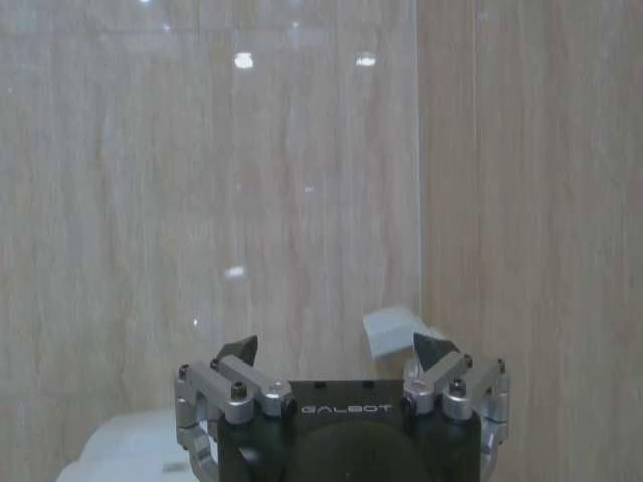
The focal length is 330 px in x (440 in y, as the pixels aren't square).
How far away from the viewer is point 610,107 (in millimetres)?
266

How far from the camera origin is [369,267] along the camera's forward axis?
28.84 inches

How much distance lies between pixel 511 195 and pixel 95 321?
811mm

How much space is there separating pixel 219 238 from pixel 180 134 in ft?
0.629

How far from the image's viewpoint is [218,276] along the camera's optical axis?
0.719 metres

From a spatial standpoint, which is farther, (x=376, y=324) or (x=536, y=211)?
(x=376, y=324)

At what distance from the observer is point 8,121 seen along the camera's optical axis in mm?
684

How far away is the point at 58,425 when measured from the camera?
689 millimetres

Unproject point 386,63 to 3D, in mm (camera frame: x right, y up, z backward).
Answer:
(133, 302, -718)

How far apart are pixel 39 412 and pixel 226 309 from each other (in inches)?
16.95

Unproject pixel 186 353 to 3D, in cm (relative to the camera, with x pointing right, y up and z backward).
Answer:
(-31.1, -18.2, -71.4)

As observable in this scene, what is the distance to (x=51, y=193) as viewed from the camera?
691mm

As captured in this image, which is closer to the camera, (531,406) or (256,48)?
(531,406)

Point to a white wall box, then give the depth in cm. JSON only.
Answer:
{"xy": [394, 329], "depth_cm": 59.7}

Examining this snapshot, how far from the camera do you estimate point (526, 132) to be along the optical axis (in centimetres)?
36.6

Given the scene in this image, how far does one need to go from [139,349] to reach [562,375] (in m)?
0.758

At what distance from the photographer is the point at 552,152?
329mm

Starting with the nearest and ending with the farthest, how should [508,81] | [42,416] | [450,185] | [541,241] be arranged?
[541,241]
[508,81]
[450,185]
[42,416]
